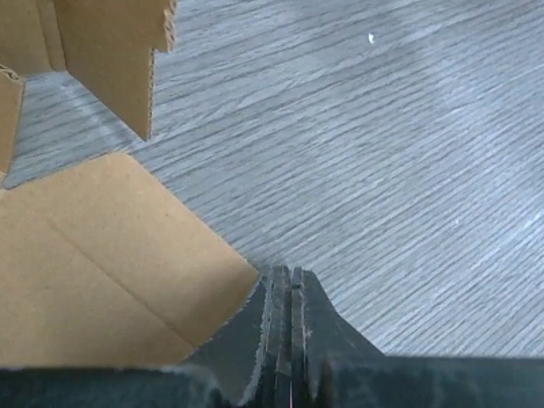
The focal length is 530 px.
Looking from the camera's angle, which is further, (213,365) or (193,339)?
(193,339)

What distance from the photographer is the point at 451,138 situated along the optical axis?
0.197 m

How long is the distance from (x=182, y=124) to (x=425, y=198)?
8.7 centimetres

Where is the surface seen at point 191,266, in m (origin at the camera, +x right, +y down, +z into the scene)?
(-0.022, 0.017, 0.145)

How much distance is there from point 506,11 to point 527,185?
8.0cm

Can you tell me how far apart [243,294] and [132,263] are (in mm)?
31

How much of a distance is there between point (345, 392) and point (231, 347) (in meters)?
0.059

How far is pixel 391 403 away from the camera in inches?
1.26

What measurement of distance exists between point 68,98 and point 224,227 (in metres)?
0.054

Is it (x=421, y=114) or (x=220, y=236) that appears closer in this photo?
(x=220, y=236)

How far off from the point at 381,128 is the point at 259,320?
0.338ft

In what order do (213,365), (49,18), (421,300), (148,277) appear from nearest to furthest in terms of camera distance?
(213,365), (49,18), (148,277), (421,300)

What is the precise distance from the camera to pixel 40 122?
14.0cm

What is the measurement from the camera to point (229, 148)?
0.523 ft

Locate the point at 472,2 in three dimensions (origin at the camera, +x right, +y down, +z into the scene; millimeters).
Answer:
(84, -85, 221)

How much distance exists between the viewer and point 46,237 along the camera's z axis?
13.3 cm

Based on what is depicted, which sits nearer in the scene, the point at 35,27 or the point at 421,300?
the point at 35,27

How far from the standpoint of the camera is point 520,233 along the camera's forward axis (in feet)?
0.654

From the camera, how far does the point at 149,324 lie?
0.450 feet

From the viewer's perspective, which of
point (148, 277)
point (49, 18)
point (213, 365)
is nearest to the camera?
point (213, 365)

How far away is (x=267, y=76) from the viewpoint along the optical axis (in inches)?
6.73

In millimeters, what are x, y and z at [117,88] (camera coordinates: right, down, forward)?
(-37, -27, 129)

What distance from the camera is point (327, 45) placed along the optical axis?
184mm
